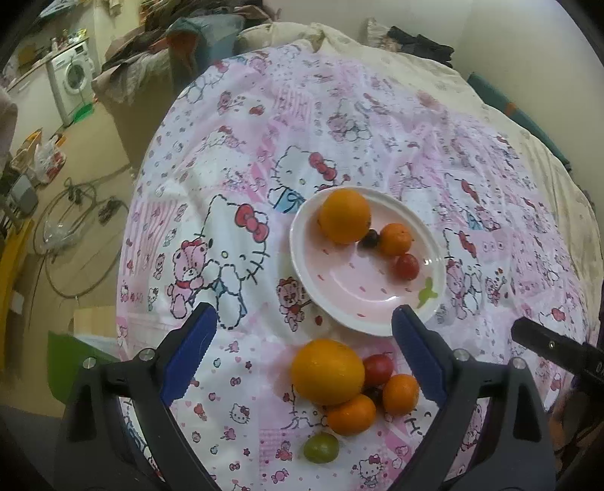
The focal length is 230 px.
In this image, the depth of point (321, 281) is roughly 23.9 cm.
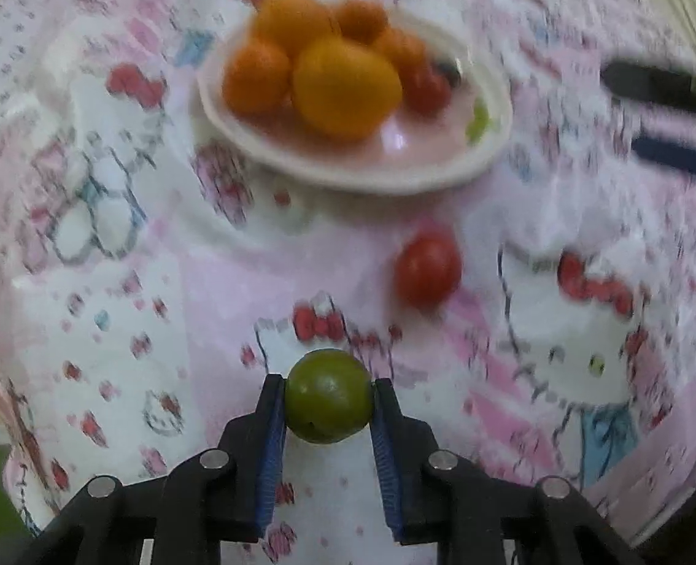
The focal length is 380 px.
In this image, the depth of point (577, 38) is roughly 28.8 cm.
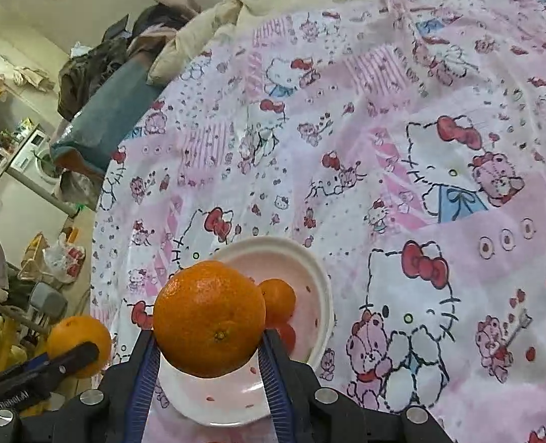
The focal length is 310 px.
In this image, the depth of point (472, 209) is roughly 23.4 cm.
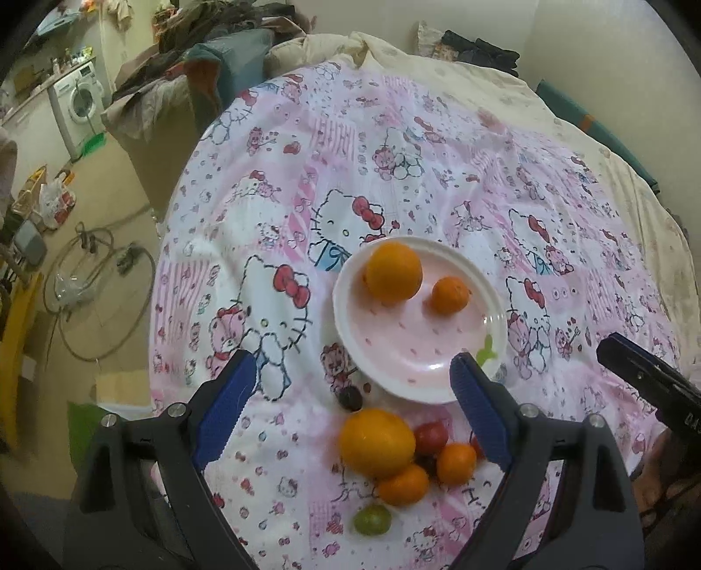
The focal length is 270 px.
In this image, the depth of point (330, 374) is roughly 23.6 cm.
